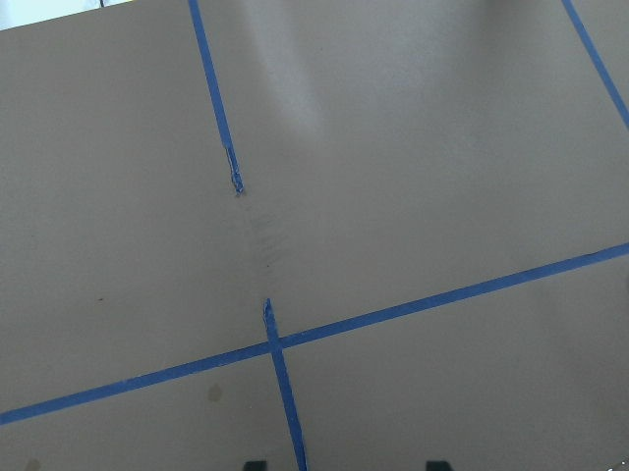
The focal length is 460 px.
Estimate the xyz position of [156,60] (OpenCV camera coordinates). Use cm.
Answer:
(-16.8, -18.9, 48.5)

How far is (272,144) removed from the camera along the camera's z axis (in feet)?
1.501

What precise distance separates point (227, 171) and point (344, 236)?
132 mm

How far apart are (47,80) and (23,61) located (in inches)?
1.55

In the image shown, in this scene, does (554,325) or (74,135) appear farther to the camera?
(74,135)

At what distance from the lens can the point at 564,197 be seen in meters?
0.440

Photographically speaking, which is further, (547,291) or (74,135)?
(74,135)

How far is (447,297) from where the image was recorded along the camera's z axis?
16.34 inches

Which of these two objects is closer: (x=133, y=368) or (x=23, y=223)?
(x=133, y=368)

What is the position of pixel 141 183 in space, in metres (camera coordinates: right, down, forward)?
(-0.170, -0.054, 0.447)

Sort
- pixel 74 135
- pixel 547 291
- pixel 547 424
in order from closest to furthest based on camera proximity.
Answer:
pixel 547 424
pixel 547 291
pixel 74 135

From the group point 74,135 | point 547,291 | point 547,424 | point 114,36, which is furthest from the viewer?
point 114,36

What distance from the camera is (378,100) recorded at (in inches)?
18.51

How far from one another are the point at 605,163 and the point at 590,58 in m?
0.121

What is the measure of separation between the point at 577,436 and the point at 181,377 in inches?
13.40

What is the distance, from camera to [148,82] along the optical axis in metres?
0.477

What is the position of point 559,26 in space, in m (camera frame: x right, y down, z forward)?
(0.265, -0.230, 0.493)

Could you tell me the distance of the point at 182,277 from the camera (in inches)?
16.61

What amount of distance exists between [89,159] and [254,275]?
0.671 feet

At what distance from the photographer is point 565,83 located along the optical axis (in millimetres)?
474

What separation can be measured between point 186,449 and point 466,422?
0.237 meters

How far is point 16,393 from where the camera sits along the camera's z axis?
1.296ft

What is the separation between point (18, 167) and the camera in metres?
0.452
